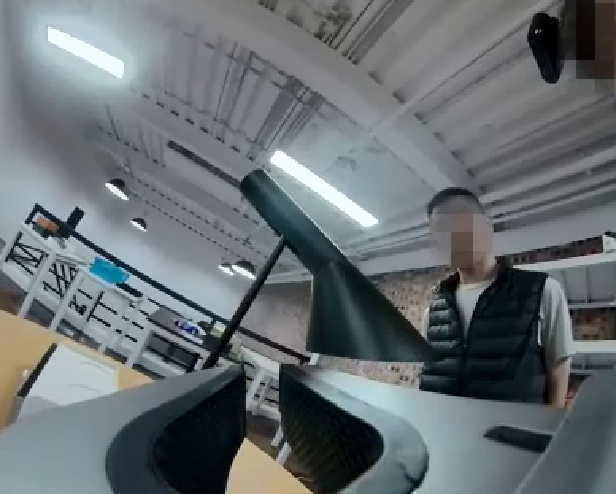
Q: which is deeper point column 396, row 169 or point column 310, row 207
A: point column 310, row 207
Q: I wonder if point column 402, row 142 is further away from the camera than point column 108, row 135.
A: Nope
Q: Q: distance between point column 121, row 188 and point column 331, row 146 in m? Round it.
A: 3.5
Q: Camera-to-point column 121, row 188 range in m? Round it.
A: 3.3
